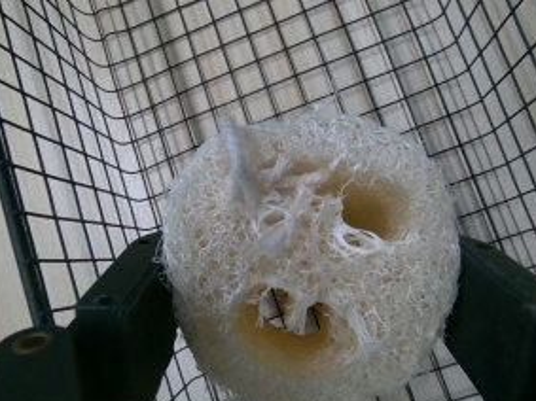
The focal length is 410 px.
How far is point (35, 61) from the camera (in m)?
0.195
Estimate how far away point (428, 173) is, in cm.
7.9
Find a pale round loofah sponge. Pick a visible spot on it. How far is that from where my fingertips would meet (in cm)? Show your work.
Where the fingertips would meet: at (298, 250), depth ~ 11.2 cm
Pale round loofah sponge: at (313, 237), depth ~ 7.6 cm
Ahead = object depth - fingertip depth = 7.6 - 11.2 = -3.6 cm
Right of the fingertips ~ 0.0 cm
Down from the fingertips ~ -0.5 cm
Distance = sqrt(ahead**2 + right**2 + down**2) = sqrt((-3.6)**2 + 0.0**2 + (-0.5)**2) = 3.6 cm
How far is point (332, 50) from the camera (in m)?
0.175
